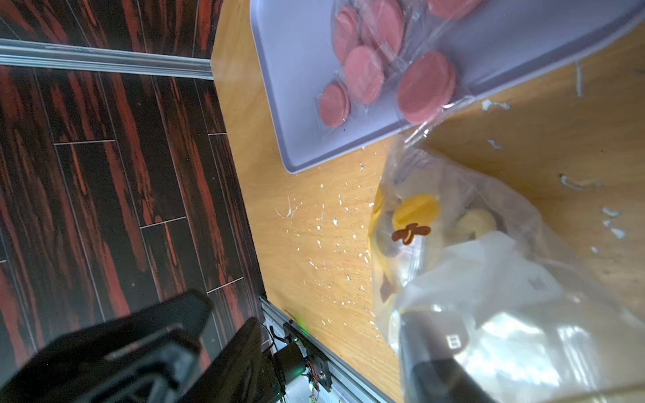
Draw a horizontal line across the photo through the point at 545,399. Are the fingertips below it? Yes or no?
No.
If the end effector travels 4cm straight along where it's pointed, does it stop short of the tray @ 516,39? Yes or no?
Yes.
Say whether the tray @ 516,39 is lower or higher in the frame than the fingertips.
Higher.
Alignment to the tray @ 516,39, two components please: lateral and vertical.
10.8cm to the right / 10.7cm up.
